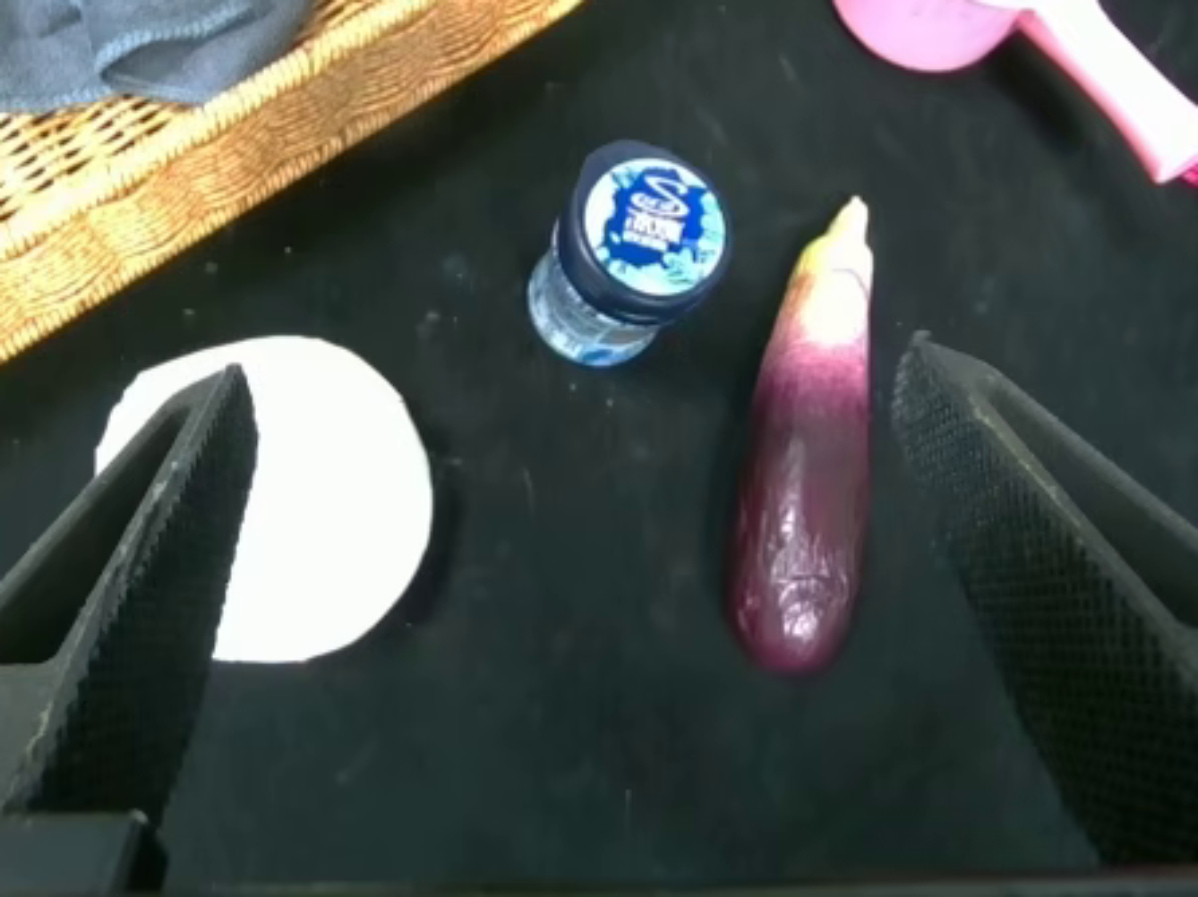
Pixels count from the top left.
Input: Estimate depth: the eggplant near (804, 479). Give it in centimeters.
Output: 27.3 cm
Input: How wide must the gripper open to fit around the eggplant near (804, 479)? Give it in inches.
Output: 1.4 in
